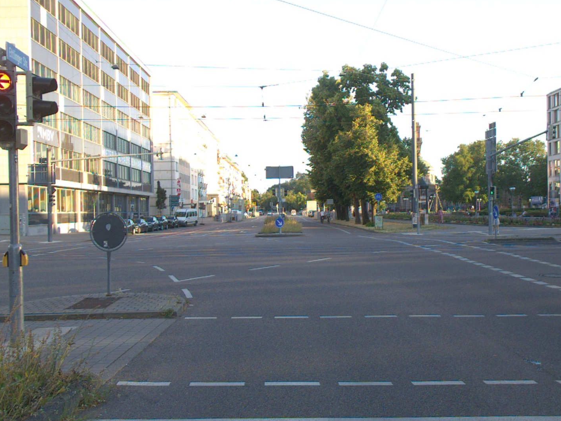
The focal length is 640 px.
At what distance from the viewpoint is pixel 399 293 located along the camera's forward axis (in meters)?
12.6

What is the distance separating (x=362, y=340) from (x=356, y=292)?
470 cm

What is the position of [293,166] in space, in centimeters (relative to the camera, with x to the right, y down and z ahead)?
(95, -306, 4620)

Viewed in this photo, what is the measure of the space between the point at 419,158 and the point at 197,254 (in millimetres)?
42385

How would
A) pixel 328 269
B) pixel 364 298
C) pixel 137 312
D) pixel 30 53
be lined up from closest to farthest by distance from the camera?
pixel 30 53 < pixel 137 312 < pixel 364 298 < pixel 328 269

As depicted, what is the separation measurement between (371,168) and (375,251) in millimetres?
33881

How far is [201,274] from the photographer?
16384 millimetres

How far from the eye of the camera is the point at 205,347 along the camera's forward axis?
24.8 feet

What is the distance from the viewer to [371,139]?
5758 cm

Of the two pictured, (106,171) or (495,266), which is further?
(106,171)

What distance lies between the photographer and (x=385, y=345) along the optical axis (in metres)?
7.64

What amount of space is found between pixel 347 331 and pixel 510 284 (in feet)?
21.8

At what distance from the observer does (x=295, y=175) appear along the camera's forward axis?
46.2 metres

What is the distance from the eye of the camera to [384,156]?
56.6 meters

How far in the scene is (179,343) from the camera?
781 centimetres

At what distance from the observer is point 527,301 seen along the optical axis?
1126 cm

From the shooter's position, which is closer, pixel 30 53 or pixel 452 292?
pixel 30 53

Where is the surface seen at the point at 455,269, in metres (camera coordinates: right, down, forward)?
(4.66, 1.49, 16.80)

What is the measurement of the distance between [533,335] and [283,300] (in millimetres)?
4706

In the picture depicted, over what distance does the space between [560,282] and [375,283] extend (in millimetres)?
4128

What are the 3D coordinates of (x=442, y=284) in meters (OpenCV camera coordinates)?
(3.61, 1.56, 14.07)

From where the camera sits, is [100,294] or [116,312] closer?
[116,312]

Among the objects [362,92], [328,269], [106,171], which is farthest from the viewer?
[106,171]
